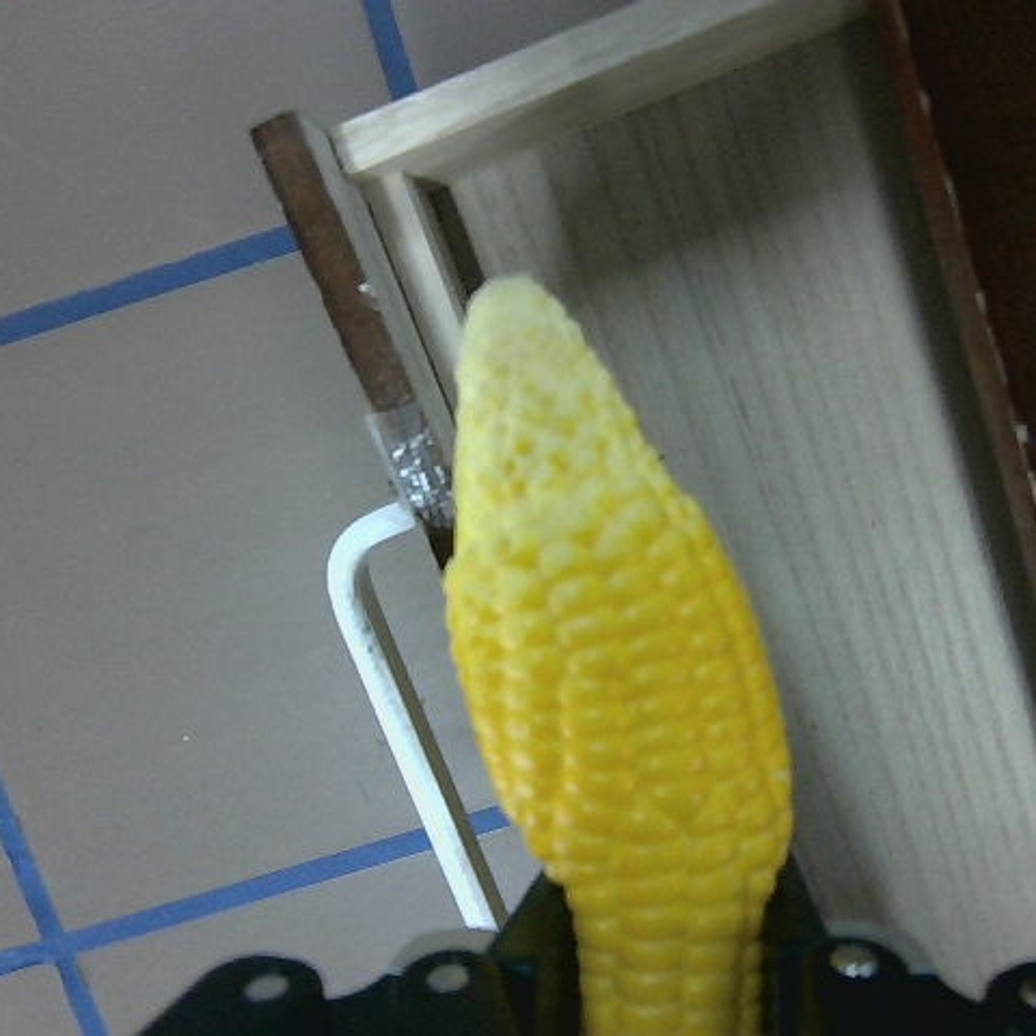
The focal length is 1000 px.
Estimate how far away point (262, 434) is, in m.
0.39
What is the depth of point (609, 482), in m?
0.13
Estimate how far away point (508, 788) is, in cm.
13.6
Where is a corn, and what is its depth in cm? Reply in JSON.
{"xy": [614, 674], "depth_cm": 12.9}
